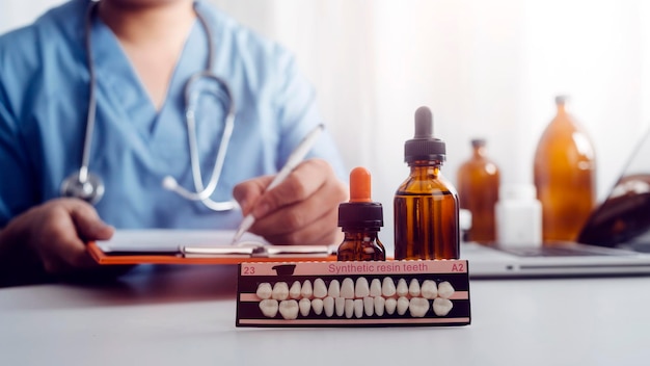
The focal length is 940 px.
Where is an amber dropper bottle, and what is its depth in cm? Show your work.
Pixel: (426, 200)
Edges: (423, 107), (428, 258)
Size in the image = √((428 - 423)² + (258 - 107)²) = 151 px
True size ≈ 7.9 cm
Distance = focal length · true size / size in the image = 940 · 7.9 / 151 = 49.2 cm
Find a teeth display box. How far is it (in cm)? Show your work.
Pixel: (353, 293)
Edges: (237, 295), (467, 293)
Size in the image = √((467 - 237)² + (295 - 293)²) = 230 px
True size ≈ 10.7 cm
Distance = focal length · true size / size in the image = 940 · 10.7 / 230 = 43.7 cm
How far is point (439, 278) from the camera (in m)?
0.435
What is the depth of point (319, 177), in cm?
62.1
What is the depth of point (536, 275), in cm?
62.0
